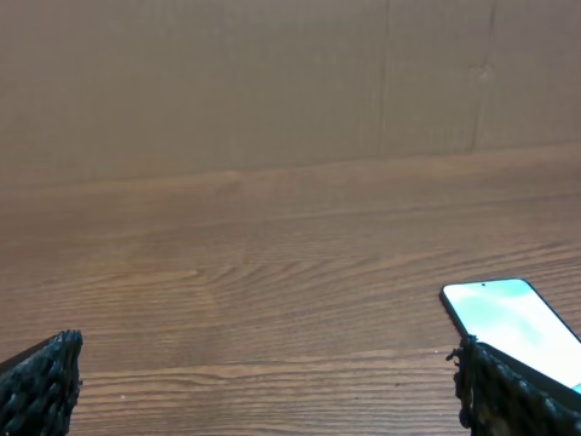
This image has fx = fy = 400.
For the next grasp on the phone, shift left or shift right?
Right
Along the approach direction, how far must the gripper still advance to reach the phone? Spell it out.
Eighteen centimetres
